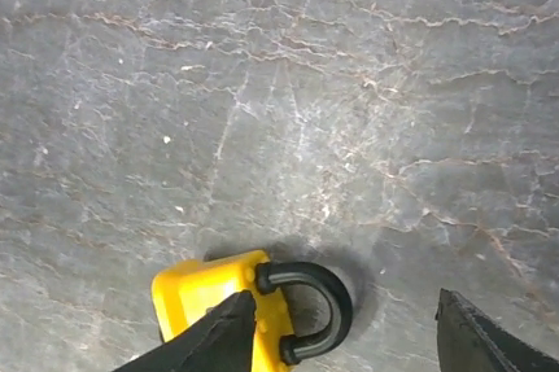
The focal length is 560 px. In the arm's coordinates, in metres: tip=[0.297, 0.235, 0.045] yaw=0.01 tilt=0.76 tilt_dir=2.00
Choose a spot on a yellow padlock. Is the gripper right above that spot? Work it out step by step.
Yellow padlock: pixel (190, 288)
Spot straight below the gripper: (389, 267)
Offset right in the image ≈ -0.061 m
Offset up in the image ≈ -0.006 m
Image right, in the arm's axes = (cos(yaw), sin(yaw)) = (cos(0.01), sin(0.01)) = (1.000, 0.010)
Image up, in the arm's axes = (-sin(yaw), cos(yaw)) = (-0.010, 1.000)
Move = offset right × image right + offset up × image up = -0.061 × (1.000, 0.010) + (-0.006) × (-0.010, 1.000) = (-0.061, -0.007) m
Target = tip + move = (0.297, 0.235) + (-0.061, -0.007) = (0.236, 0.228) m
Distance to move = √((-0.061)² + (-0.007)²) = 0.061 m
Lined up (within 0.02 m)? 0.061 ≥ 0.02, so no
